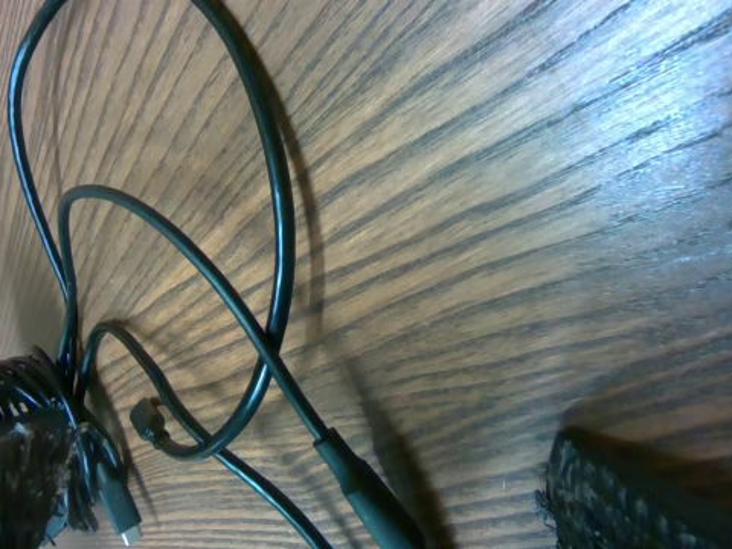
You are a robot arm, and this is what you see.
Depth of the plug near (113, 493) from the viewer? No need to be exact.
10 inches
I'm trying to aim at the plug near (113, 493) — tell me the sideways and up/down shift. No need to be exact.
left by 4 inches; down by 5 inches
